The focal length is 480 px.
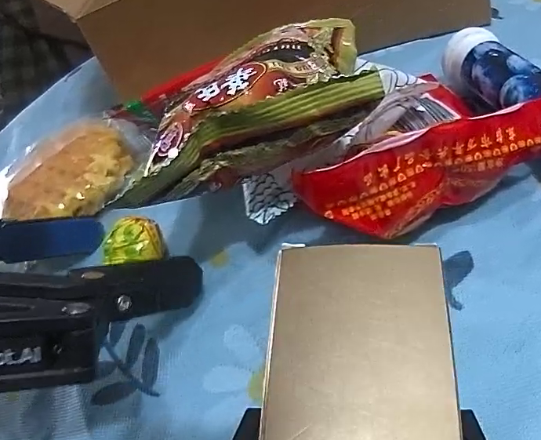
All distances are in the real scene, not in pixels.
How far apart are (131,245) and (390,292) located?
0.377 ft

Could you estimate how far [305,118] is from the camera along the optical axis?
5.16 inches

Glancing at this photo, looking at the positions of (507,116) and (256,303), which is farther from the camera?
(256,303)

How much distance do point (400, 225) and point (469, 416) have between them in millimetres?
70

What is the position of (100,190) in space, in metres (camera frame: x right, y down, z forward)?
(-0.087, -0.017, 0.237)

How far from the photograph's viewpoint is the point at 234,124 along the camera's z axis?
137mm

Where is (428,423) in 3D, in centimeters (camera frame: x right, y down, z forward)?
(3.2, 4.2, 9.0)

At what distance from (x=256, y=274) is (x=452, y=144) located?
0.086m

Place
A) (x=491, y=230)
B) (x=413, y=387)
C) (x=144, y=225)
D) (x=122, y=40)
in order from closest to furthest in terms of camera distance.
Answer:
(x=413, y=387) < (x=491, y=230) < (x=144, y=225) < (x=122, y=40)

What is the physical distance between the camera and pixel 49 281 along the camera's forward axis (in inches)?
4.86

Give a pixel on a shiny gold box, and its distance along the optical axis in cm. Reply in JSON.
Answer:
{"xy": [363, 433], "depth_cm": 9.1}

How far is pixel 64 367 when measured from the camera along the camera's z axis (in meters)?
0.112

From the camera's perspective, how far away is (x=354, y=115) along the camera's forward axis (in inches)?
5.17

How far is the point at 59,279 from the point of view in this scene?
12.6cm

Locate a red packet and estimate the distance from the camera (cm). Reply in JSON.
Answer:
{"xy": [433, 172], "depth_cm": 14.9}

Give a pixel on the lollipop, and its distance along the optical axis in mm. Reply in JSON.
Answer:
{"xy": [133, 239], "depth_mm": 191}

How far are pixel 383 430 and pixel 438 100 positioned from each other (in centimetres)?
15.3

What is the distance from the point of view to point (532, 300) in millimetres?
135

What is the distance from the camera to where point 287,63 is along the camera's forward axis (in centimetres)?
14.1

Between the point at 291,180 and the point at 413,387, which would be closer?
the point at 413,387
